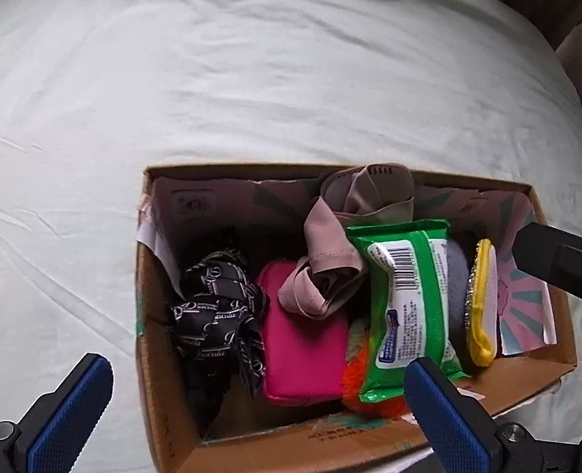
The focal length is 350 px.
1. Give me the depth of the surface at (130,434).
About 20.6 centimetres
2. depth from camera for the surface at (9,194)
About 24.8 centimetres
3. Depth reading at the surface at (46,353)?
About 21.2 centimetres
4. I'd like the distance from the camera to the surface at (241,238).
About 25.7 centimetres
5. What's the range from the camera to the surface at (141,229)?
About 17.0 centimetres
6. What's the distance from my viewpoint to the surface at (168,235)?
About 20.9 centimetres
